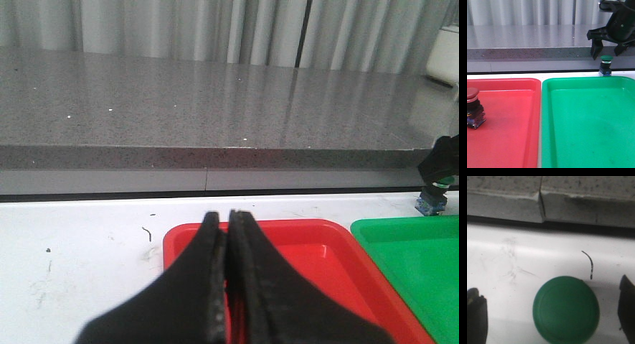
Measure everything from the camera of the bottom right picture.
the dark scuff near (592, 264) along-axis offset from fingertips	4 in.
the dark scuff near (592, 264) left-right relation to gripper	Right.
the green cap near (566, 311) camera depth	5 in.
